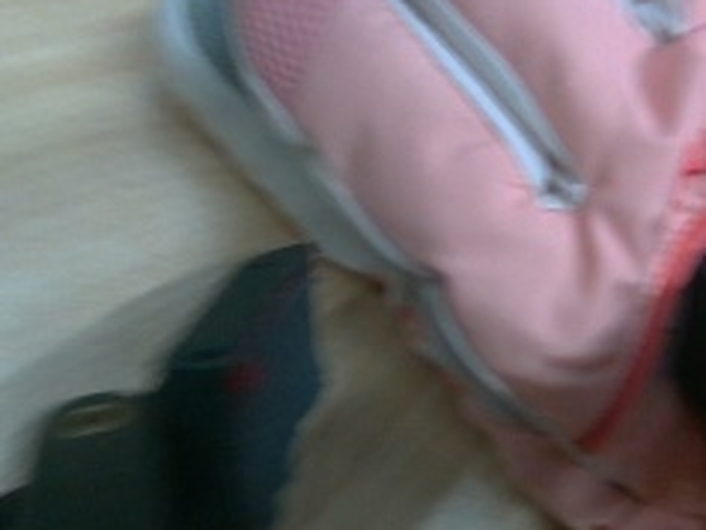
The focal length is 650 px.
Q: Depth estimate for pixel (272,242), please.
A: Around 4.6 inches.
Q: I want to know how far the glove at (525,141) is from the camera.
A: Around 3.6 inches.
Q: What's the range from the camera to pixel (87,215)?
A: Around 4.5 inches.
